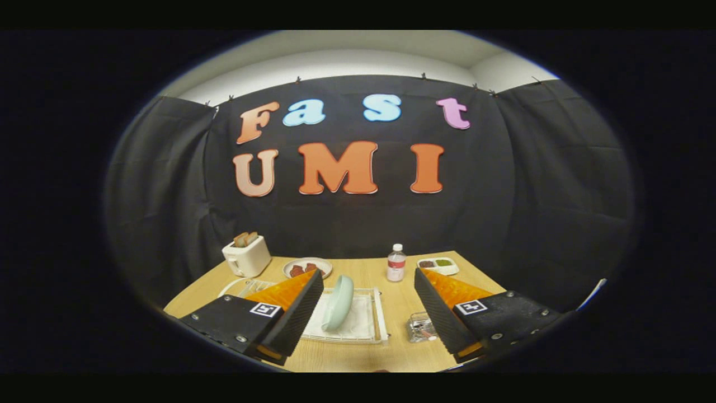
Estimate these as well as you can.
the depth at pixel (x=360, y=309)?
0.456 metres
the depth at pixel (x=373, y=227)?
0.809 metres
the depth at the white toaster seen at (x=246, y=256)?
0.549 metres
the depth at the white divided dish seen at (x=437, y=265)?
0.677 metres
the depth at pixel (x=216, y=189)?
0.795 metres
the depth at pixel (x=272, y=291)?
0.096 metres
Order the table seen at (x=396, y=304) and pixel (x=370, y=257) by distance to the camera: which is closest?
the table seen at (x=396, y=304)
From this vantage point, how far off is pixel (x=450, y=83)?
0.630 metres
